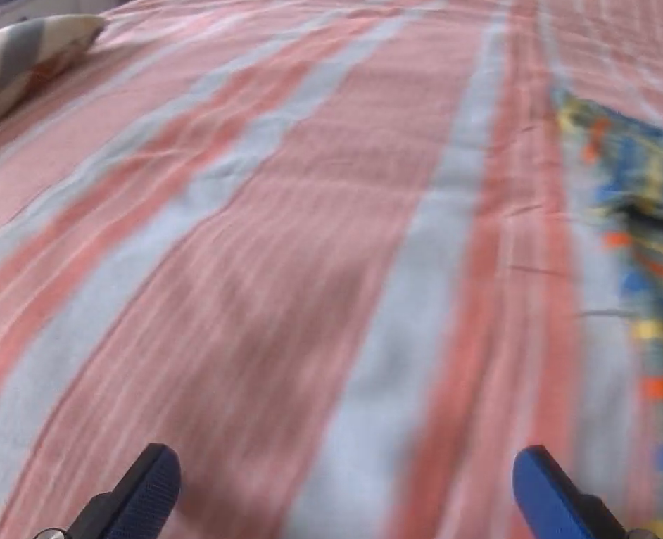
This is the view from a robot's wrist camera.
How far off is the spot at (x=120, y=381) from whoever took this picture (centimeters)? Around 13.1 centimeters.
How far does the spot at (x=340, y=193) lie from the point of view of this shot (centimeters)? The spot at (x=340, y=193) sits about 20.4 centimeters away.
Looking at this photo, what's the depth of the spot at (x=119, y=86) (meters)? About 0.318 meters.
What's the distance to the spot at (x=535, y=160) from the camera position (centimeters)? That's 23.9 centimeters.
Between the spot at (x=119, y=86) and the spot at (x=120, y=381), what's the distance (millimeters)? 292 millimeters or so.
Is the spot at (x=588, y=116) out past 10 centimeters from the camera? Yes.
